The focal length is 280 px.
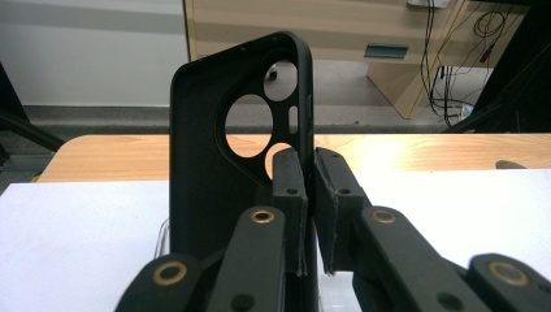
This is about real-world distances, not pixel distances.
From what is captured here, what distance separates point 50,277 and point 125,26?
1145 mm

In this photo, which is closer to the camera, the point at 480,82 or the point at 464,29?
the point at 464,29

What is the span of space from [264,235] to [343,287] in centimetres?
16.6

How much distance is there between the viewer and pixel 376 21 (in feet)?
4.078

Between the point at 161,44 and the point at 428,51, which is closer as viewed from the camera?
the point at 161,44

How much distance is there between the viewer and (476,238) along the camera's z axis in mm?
249

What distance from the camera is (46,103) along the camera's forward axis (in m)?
1.231

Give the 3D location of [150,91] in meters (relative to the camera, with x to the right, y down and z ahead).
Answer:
(-0.571, -0.289, 1.268)

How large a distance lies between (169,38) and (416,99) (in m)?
1.291

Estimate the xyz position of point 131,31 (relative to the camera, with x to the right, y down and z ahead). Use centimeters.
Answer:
(-56.4, -48.2, 109.1)

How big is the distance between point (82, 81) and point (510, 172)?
4.713 ft

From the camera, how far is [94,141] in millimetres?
322

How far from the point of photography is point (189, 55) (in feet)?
3.976

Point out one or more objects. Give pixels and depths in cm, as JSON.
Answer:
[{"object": "dark phone case", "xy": [221, 163], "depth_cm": 13.1}]

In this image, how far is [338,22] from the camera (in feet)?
4.021

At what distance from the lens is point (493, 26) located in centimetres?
133.6

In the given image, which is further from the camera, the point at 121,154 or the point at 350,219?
the point at 121,154

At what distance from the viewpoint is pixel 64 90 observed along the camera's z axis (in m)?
1.204
